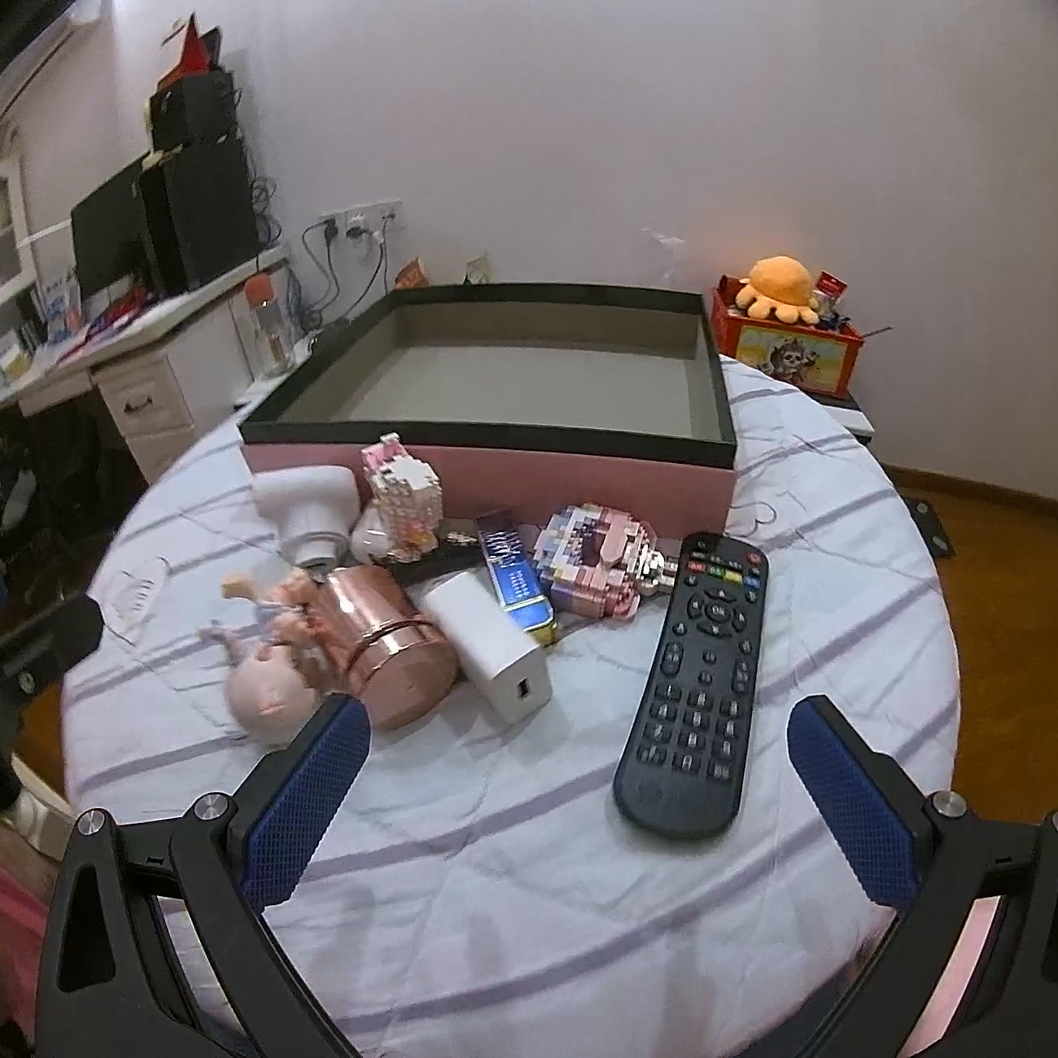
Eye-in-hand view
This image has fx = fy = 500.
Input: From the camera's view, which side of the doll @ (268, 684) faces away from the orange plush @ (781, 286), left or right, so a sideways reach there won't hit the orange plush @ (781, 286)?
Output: left
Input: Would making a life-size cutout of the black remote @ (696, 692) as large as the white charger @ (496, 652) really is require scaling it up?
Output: no
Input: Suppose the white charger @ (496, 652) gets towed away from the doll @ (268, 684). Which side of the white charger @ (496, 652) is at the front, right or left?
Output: right
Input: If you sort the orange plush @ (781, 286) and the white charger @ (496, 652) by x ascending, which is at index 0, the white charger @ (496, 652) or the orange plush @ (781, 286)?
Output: the white charger
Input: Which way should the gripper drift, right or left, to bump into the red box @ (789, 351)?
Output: right
